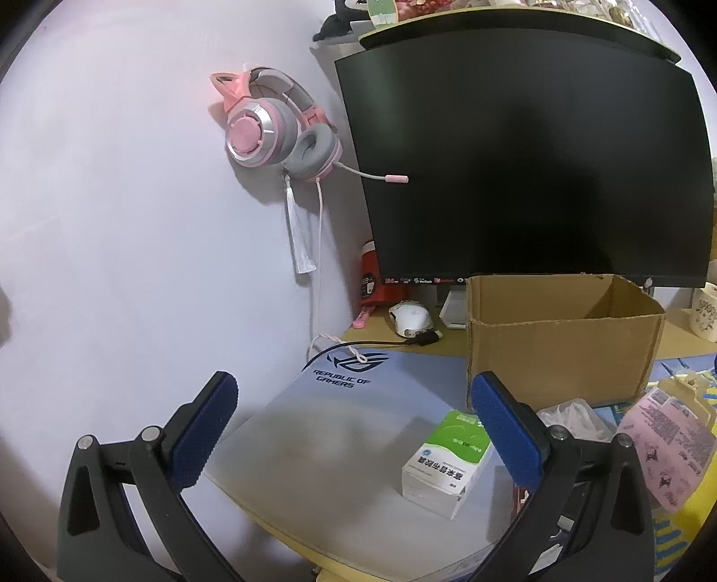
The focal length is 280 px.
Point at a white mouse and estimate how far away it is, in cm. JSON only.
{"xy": [412, 318], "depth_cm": 44.2}
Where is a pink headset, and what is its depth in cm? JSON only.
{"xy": [262, 134], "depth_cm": 26.9}
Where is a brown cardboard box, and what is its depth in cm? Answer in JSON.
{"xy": [559, 338], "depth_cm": 18.3}
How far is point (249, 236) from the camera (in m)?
0.356
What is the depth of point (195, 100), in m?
0.250
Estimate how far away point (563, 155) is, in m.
0.235
